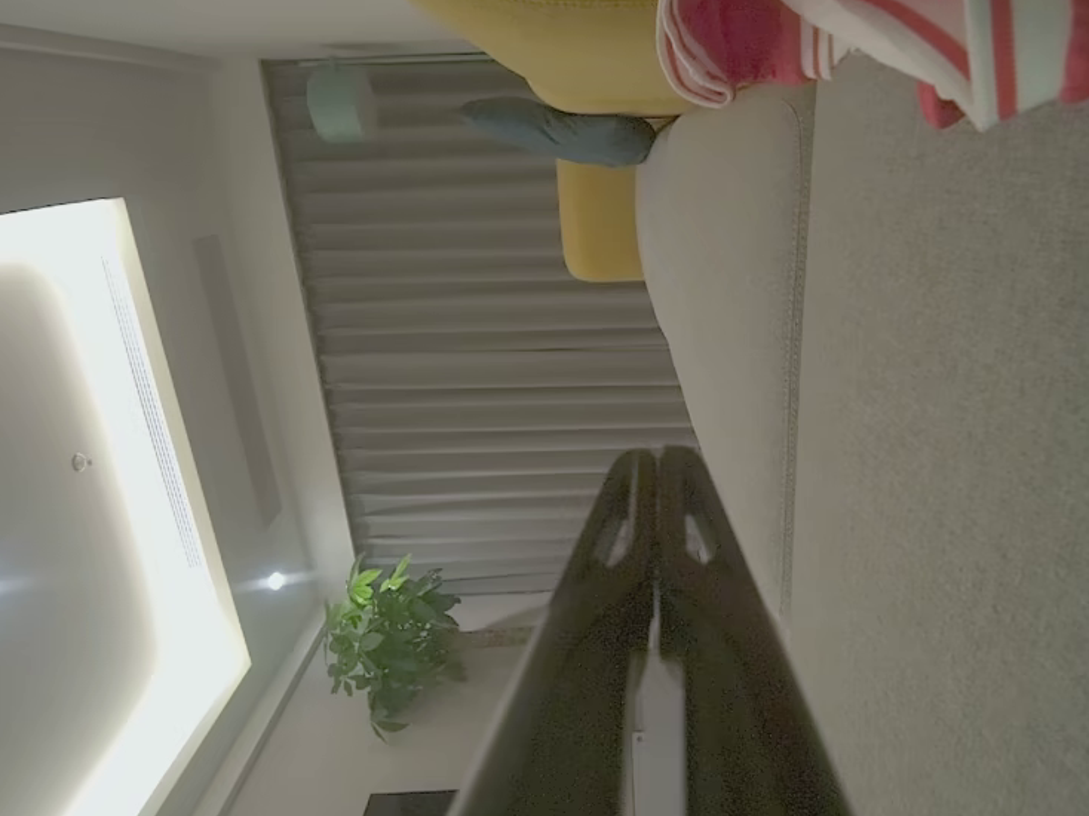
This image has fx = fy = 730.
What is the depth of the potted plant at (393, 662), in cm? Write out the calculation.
True span ≈ 79.3 cm
Opposite edges: (389, 568), (396, 731)
Apparent span = √((396 − 389)² + (731 − 568)²) = 163 px
Distance = focal length × true span ÷ apparent span = 730 × 79.3 ÷ 163 = 355.1 cm
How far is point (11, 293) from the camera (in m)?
2.243
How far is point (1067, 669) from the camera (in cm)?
18.2
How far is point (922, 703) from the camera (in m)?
0.264
